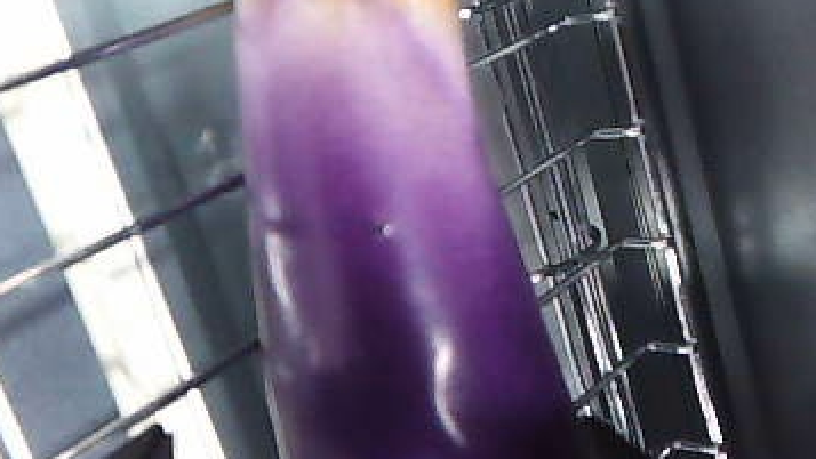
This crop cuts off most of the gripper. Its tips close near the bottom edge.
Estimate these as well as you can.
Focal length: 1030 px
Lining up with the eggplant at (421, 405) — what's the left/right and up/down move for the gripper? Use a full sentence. To face the eggplant at (421, 405) head-on, the hand should translate 0.5 cm to the right and 1.1 cm up.
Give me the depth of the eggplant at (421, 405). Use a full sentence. In camera coordinates, the eggplant at (421, 405) has a depth of 11.3 cm.
